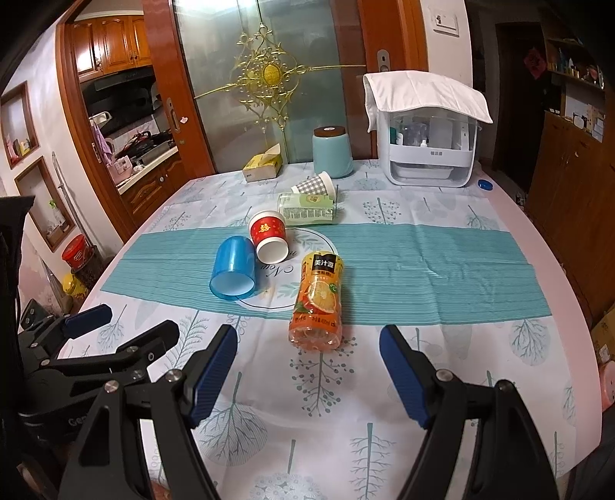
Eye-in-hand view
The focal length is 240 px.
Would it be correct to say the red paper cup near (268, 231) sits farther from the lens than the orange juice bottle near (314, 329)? yes
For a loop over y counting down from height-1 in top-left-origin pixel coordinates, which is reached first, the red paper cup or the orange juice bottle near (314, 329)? the orange juice bottle
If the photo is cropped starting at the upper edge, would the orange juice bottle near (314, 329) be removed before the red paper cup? no
